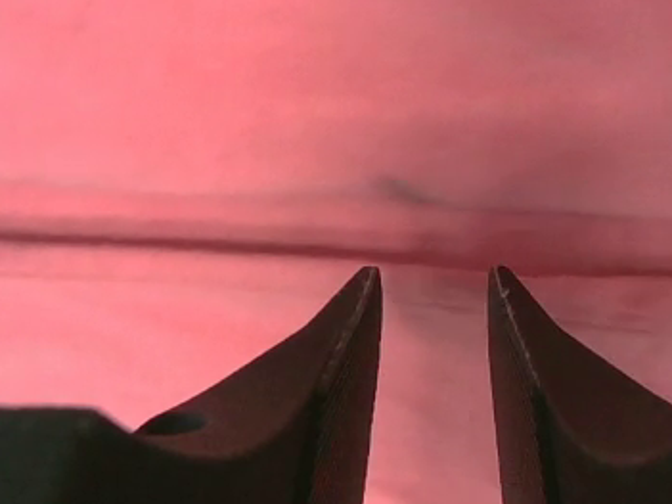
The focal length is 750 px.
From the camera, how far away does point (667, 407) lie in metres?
0.080

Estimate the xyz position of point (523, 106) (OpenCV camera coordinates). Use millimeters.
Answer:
(39, -31, 153)

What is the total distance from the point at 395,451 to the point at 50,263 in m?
0.103

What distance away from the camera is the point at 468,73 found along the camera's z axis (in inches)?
6.12

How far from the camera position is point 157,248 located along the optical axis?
0.196 m

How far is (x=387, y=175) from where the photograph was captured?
6.65 inches

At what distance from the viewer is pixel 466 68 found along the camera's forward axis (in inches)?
6.11

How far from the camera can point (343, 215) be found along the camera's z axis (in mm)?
175

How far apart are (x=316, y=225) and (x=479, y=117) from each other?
0.153ft

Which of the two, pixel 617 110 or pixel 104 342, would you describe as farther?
pixel 104 342

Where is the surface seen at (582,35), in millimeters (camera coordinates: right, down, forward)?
(50, -44, 144)

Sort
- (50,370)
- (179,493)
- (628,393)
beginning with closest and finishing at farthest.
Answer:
(179,493) < (628,393) < (50,370)

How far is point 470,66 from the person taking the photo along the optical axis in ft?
0.508

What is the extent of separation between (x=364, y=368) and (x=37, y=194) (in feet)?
0.402

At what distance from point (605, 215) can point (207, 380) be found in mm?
111

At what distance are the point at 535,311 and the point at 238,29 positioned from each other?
3.82 inches

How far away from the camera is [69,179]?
0.657 ft

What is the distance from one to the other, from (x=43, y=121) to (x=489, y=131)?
0.114 m

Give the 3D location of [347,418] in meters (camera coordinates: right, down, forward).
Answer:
(0.002, 0.021, 0.100)

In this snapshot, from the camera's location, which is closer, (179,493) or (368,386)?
(179,493)

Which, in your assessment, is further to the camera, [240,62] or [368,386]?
[240,62]

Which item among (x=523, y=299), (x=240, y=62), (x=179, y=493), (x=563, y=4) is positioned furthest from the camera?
(x=240, y=62)

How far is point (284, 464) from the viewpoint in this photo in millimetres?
65
